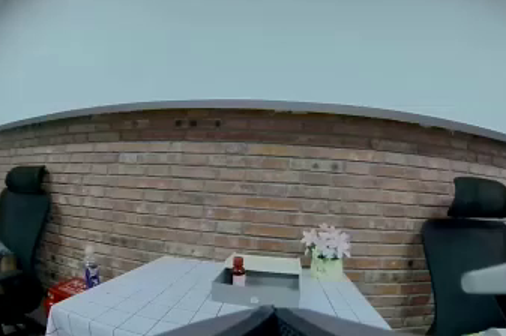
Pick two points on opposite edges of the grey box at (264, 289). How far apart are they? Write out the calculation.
Real size ≈ 23.0 cm
Edge pixels: (212, 286), (299, 291)
Size in pixels = √((299 - 212)² + (291 - 286)²) = 87 px
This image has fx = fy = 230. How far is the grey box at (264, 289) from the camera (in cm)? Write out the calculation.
Distance = focal length × real size / size in pixels = 230 × 23.0 / 87 = 60.8 cm
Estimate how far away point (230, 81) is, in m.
0.85
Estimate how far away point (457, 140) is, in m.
0.92
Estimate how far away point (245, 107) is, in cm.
91.8
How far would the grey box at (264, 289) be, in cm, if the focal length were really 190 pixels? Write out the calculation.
Distance = focal length × real size / size in pixels = 190 × 23.0 / 87 = 50.2 cm
